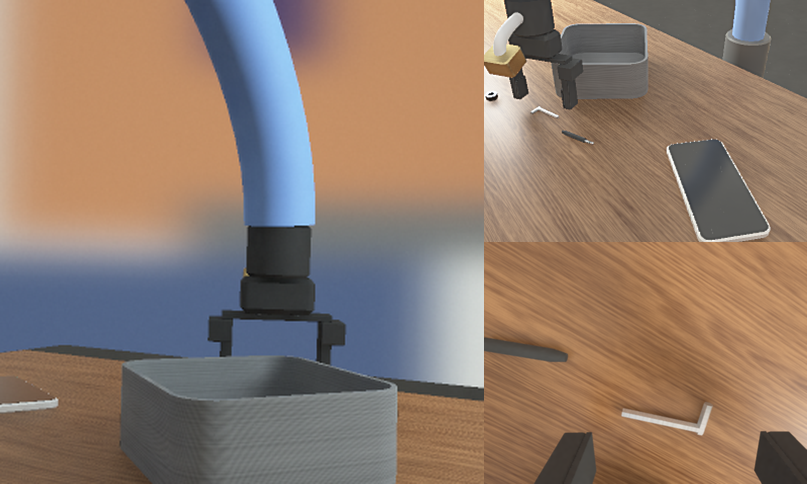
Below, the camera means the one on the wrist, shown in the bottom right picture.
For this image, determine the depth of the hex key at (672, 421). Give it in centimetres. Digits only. 11.3
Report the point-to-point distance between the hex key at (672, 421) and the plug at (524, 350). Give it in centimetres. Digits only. 7.8
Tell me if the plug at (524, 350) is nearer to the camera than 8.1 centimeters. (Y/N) N
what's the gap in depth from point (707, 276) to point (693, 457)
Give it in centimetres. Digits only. 2.7
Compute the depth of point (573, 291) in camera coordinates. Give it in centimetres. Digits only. 10.0
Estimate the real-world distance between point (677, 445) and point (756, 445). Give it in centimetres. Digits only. 4.2
